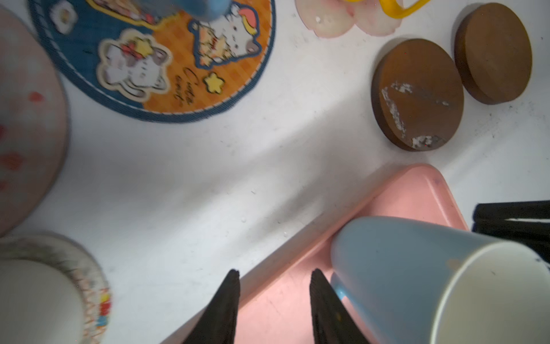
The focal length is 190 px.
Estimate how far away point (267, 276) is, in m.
0.165
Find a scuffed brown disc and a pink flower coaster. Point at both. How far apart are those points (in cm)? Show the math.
Scuffed brown disc: pixel (416, 95), depth ≈ 19.7 cm
Pink flower coaster: pixel (329, 20), depth ≈ 18.7 cm
Offset across the image ≈ 11.2 cm
Depth offset = 19.7 - 18.7 = 1.0 cm
Straight-line distance = sqrt(offset across the image^2 + depth offset^2) = sqrt(11.2^2 + 1.0^2) = 11.2 cm
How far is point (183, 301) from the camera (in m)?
0.155
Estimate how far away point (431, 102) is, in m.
0.201
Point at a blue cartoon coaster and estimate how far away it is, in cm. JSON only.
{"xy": [167, 59], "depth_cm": 15.4}
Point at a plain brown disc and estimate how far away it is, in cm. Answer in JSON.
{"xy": [493, 53], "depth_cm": 22.3}
